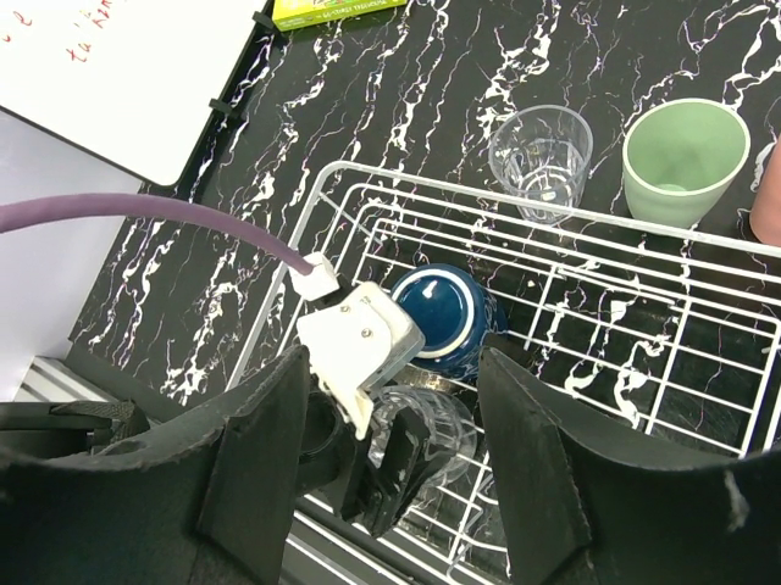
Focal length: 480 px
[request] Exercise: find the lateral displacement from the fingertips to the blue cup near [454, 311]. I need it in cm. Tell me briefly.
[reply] 4.7 centimeters to the right, more or less.
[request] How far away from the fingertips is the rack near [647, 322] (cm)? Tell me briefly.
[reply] 34.1 centimeters.
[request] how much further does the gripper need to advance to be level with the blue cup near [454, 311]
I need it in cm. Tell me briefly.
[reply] The blue cup near [454, 311]: 14.4 centimeters.
